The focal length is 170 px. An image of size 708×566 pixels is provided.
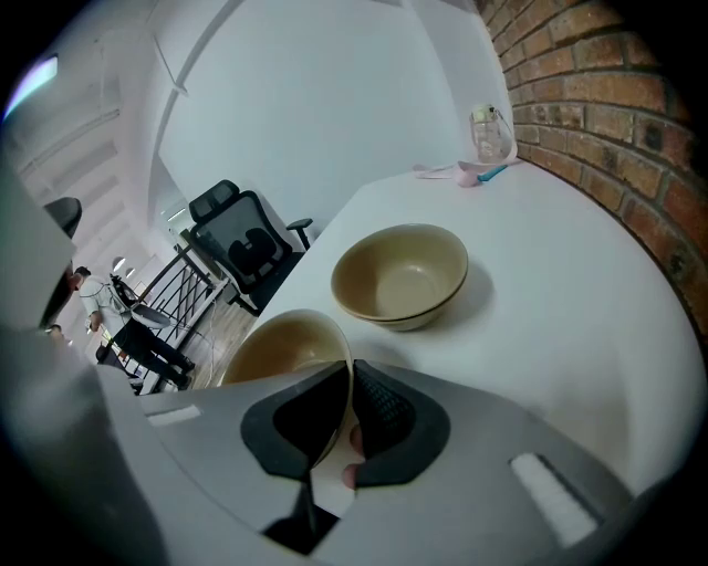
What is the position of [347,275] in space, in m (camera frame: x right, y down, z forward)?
(-0.006, -0.004, 0.169)

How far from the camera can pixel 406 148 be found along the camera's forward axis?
1.966ft

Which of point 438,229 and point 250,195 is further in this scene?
point 250,195

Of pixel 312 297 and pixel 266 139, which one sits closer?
pixel 312 297

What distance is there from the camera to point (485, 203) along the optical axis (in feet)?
0.749

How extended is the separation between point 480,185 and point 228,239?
1250 mm

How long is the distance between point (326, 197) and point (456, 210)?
827 mm

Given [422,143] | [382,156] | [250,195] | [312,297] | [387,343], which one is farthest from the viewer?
[250,195]

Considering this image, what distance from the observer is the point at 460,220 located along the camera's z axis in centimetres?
22.1

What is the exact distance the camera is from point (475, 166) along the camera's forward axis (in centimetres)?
33.4

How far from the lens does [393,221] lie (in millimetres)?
294

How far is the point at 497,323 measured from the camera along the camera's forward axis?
10.8cm

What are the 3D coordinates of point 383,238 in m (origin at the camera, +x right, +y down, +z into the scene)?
(0.032, -0.045, 0.177)

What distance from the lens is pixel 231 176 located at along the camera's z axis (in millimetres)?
956

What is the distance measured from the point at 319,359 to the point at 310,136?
38.29 inches

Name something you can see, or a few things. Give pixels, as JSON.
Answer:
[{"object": "table", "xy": [574, 265]}]

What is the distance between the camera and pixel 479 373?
92 mm

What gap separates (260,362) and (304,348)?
4.7 centimetres
